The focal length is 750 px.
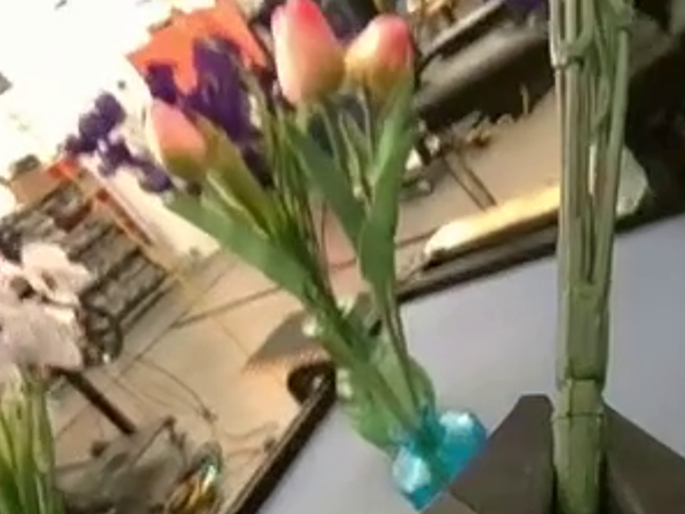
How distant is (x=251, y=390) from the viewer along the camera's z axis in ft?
11.92

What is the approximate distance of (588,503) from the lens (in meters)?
0.08

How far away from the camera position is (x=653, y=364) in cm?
50.0

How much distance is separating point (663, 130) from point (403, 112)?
350mm

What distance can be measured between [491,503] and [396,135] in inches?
13.75

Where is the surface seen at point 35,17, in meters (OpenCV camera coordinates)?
(-1.924, -1.533, 5.370)

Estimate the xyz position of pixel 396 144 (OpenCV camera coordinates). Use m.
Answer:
(0.030, -0.060, 0.407)

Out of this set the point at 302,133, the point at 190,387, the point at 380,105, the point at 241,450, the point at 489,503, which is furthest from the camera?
the point at 190,387

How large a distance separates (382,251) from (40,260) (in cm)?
15.5

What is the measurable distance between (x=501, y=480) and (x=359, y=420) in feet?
1.80

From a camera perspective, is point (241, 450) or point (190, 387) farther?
point (190, 387)

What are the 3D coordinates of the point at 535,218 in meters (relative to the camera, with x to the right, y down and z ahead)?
(0.217, -0.043, 0.822)

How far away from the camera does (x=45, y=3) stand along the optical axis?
5.35 m

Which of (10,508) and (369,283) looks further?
(369,283)

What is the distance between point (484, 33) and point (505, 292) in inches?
24.16

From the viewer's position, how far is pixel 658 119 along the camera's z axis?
25.16 inches

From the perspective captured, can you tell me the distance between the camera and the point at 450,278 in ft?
2.78

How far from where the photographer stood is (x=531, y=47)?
3.360 feet

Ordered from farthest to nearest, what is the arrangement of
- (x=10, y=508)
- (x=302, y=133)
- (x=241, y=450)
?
(x=241, y=450)
(x=302, y=133)
(x=10, y=508)

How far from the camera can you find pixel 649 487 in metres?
0.07

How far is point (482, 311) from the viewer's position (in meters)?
0.75

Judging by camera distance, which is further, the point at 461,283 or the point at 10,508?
the point at 461,283

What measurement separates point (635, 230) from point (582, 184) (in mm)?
644
